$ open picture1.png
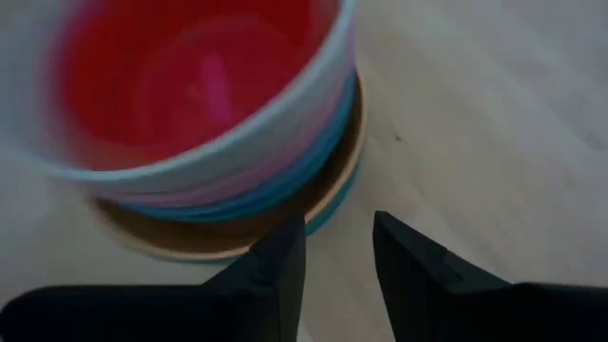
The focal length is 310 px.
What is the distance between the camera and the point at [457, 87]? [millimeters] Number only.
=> 255
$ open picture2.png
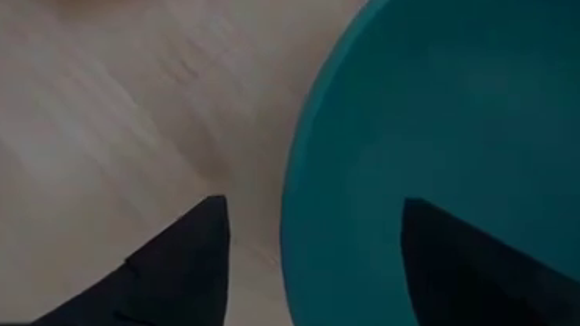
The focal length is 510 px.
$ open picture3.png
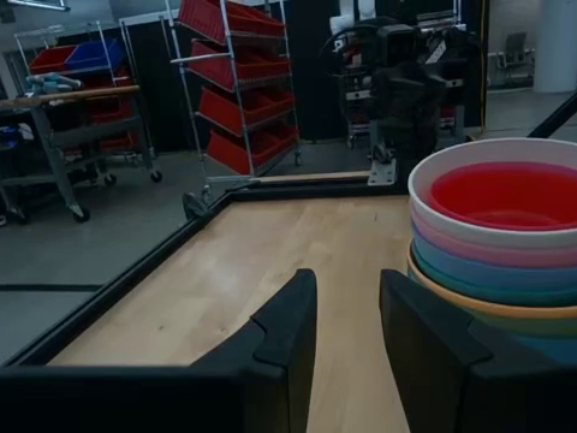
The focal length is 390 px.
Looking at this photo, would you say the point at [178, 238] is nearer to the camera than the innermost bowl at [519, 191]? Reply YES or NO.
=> NO
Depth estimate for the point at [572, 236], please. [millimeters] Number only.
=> 200
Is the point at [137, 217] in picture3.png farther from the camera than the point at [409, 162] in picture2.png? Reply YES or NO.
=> YES
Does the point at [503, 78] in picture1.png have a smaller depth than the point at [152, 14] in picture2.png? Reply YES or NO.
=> NO
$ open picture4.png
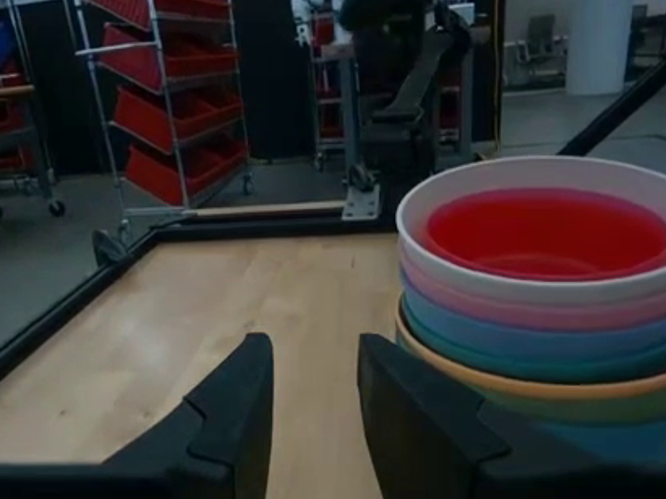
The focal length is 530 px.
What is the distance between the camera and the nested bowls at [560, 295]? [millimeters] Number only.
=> 235
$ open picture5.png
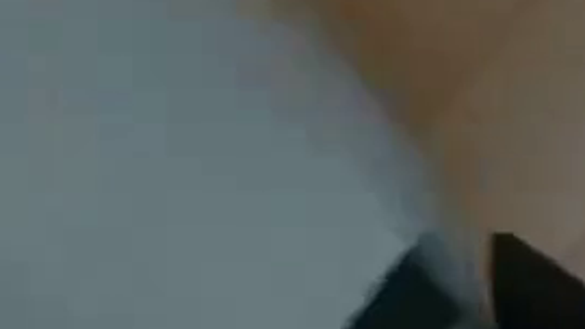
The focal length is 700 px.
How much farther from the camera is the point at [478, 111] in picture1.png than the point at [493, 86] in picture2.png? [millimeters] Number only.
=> 82
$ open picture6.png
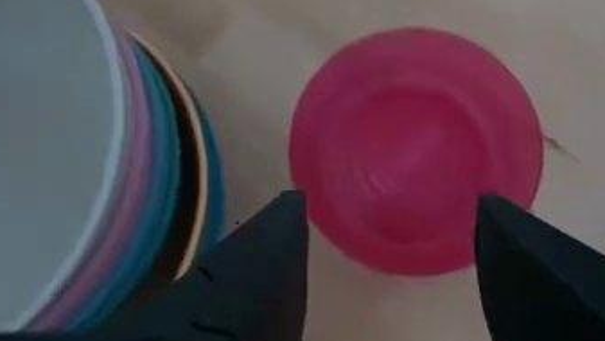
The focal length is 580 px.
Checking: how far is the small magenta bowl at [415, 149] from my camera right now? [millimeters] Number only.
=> 310
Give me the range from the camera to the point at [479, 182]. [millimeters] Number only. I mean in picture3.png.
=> 329
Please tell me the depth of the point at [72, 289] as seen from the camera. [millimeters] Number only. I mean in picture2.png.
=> 174
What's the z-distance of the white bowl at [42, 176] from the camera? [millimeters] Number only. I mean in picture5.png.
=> 157
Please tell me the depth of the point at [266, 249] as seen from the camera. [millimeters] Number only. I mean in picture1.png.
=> 76
